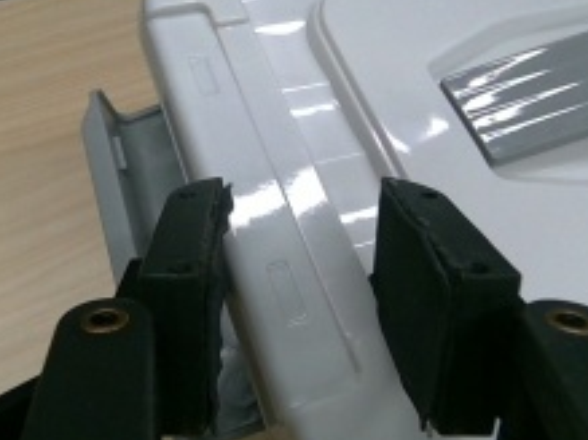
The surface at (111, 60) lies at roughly 30 centimeters from the camera.
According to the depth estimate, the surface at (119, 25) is 32 centimeters from the camera.
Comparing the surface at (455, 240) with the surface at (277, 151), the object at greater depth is the surface at (277, 151).
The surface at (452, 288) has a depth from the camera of 8 centimeters.
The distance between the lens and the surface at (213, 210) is 9 centimeters.
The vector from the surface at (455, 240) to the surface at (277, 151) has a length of 7 centimeters.
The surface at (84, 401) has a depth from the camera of 6 centimeters.
